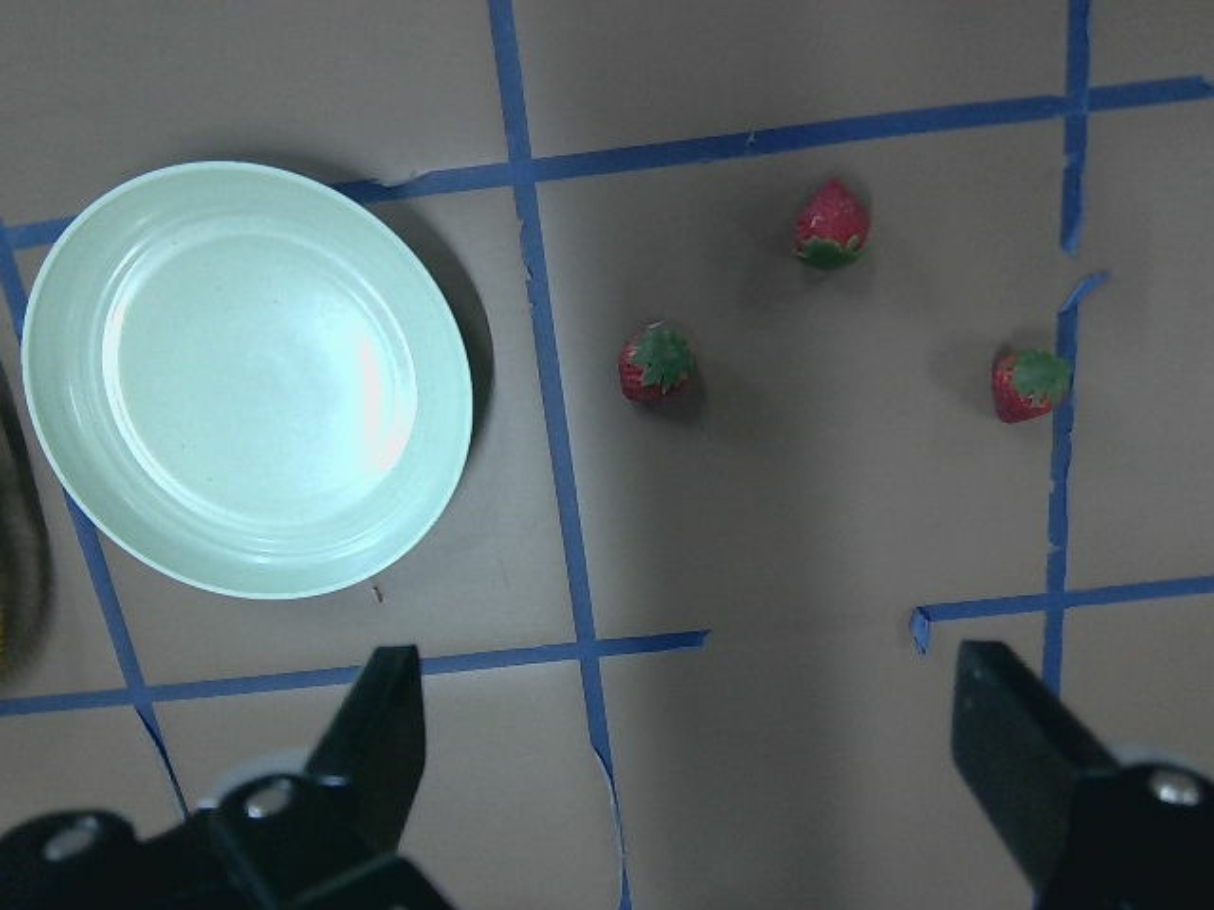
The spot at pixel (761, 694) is 0 in above the tabletop.
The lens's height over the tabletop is 16 in.
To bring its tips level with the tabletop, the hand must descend 10 in.
